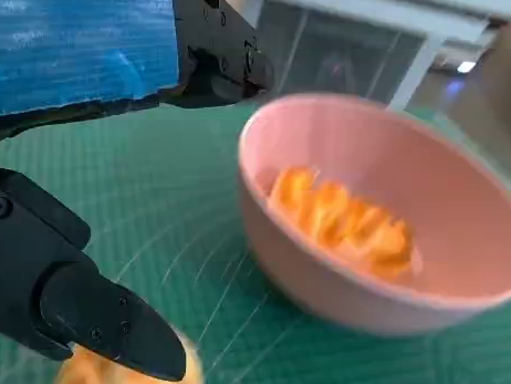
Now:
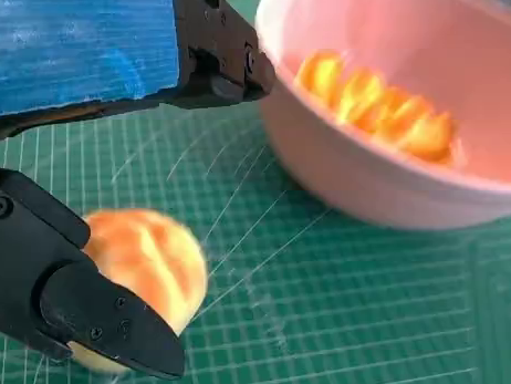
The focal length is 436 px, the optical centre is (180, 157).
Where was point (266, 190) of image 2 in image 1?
[250, 294]
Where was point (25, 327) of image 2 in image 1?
on the gripper
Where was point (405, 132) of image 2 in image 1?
[370, 237]
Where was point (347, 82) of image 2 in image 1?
[318, 193]
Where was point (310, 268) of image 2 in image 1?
[293, 370]
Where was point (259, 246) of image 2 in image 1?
[247, 349]
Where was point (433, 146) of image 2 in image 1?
[394, 251]
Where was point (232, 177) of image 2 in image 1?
[219, 282]
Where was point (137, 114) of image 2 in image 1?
[133, 222]
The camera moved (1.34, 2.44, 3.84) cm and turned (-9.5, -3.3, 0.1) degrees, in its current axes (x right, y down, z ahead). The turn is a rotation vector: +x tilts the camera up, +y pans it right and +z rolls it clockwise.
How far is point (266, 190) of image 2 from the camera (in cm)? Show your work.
Match in image 1: (250, 294)
Lens distortion: small
Corrected for the turn = (250, 294) rotated by (9.5, 3.3, -0.1) degrees = (273, 219)
Disparity in y = 219 - 190 = 29 px
Pixels from centre = 219 - 157 = 62 px
Depth = (focal length * move down - pixels from centre * move ahead) / disparity = (436 * 2.44 - 62 * 3.84) / 29 = (1063.84 - 238.08) / 29 = 825.76 / 29 = 28.5 cm
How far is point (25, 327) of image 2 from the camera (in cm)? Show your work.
Match in image 1: it moves with the camera, so can't triangulate
Estimated depth: about 8.3 cm
